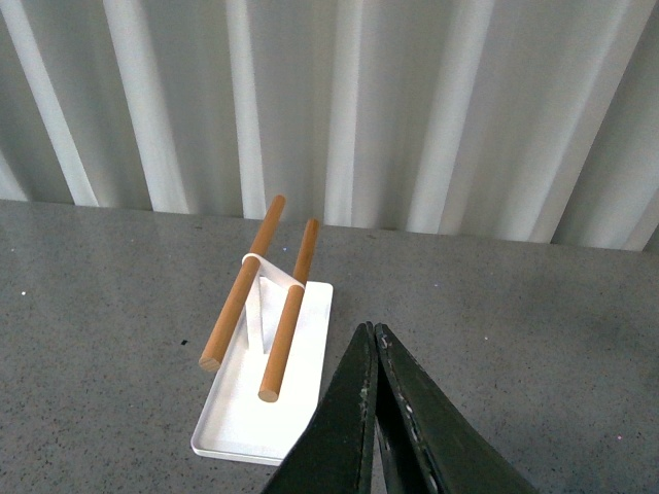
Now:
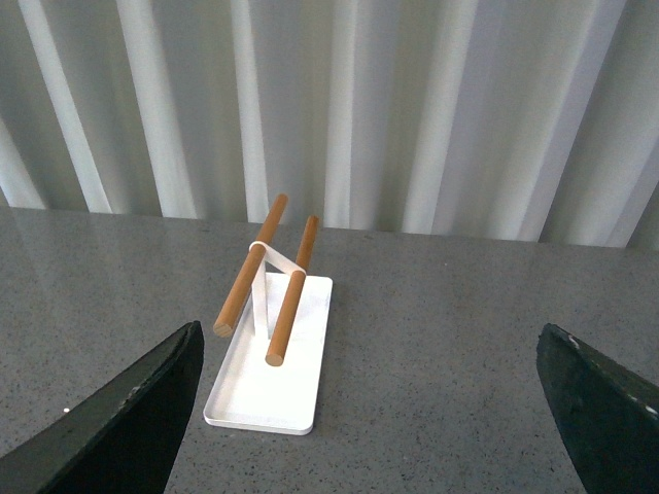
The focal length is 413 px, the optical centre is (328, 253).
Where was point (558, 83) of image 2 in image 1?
[583, 75]
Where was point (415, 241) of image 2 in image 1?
[421, 241]
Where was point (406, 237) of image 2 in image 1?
[411, 237]
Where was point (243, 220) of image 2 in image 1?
[239, 216]
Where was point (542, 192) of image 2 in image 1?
[558, 193]
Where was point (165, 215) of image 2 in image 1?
[155, 209]
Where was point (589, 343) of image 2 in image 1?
[607, 361]
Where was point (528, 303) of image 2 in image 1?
[541, 313]
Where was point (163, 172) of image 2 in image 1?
[152, 164]
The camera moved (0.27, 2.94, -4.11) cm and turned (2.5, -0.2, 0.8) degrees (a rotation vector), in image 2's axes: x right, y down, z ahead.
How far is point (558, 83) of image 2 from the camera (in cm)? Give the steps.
Same point in image 1: (583, 75)
Lens distortion: small
Without the rotation = (583, 75) rotated by (-2.5, 0.2, -0.8) degrees = (578, 92)
Disparity in x = 578 - 558 = 20 px
Pixels from centre = 578 - 328 = 250 px
Depth = (focal length * move right - pixels from centre * move ahead) / disparity = (413 * 0.27 - 250 * (-4.11)) / 20 = (111.51 - (-1027.5)) / 20 = 1139.01 / 20 = 57.0 cm
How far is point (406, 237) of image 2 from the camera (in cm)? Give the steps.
Same point in image 1: (411, 237)
Lens distortion: small
Without the rotation = (411, 237) rotated by (-2.5, 0.2, -0.8) degrees = (412, 254)
Disparity in y = 254 - 237 = 17 px
Pixels from centre = 254 - 253 = 1 px
Depth = (focal length * move down - pixels from centre * move ahead) / disparity = (413 * 2.94 - 1 * (-4.11)) / 17 = (1214.22 - (-4.11)) / 17 = 1218.33 / 17 = 71.7 cm
